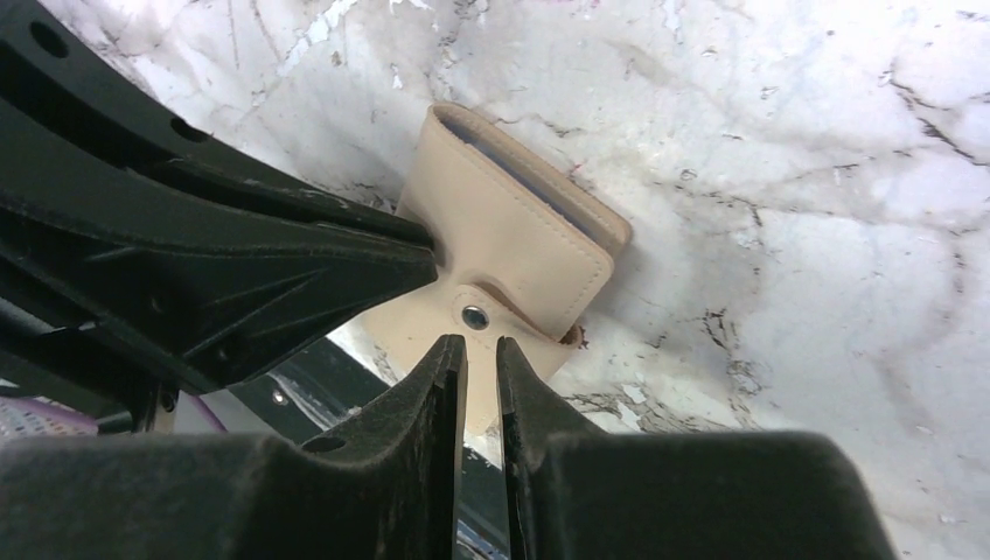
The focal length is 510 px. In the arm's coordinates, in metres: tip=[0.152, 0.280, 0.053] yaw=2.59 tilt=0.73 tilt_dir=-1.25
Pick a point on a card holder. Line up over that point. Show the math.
Card holder: pixel (530, 238)
Going straight down, the gripper lands at: (518, 318)
Gap right in the picture ≈ 0.004 m
Gap up in the picture ≈ 0.028 m
Picture right, in the arm's axes = (cos(yaw), sin(yaw)) = (cos(2.59), sin(2.59)) = (-0.852, 0.524)
Picture up, in the arm's axes = (-sin(yaw), cos(yaw)) = (-0.524, -0.852)
Move = gap right × picture right + gap up × picture up = 0.004 × (-0.852, 0.524) + 0.028 × (-0.524, -0.852) = (-0.018, -0.022) m
Goal = tip + move = (0.152, 0.280) + (-0.018, -0.022) = (0.134, 0.258) m
Length of the move = √((-0.018)² + (-0.022)²) = 0.028 m
Lined up before moving (within 0.02 m)? 0.028 ≥ 0.02, so no
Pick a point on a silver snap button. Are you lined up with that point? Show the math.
Silver snap button: pixel (475, 317)
Going straight down, the gripper lands at: (518, 318)
Gap right in the picture ≈ -0.018 m
Gap up in the picture ≈ -0.007 m
Picture right, in the arm's axes = (cos(yaw), sin(yaw)) = (cos(2.59), sin(2.59)) = (-0.852, 0.524)
Picture up, in the arm's axes = (-sin(yaw), cos(yaw)) = (-0.524, -0.852)
Move = gap right × picture right + gap up × picture up = -0.018 × (-0.852, 0.524) + (-0.007) × (-0.524, -0.852) = (0.019, -0.003) m
Goal = tip + move = (0.152, 0.280) + (0.019, -0.003) = (0.171, 0.277) m
Length of the move = √(0.019² + (-0.003)²) = 0.019 m
Lined up (within 0.02 m)? 0.019 < 0.02, so yes
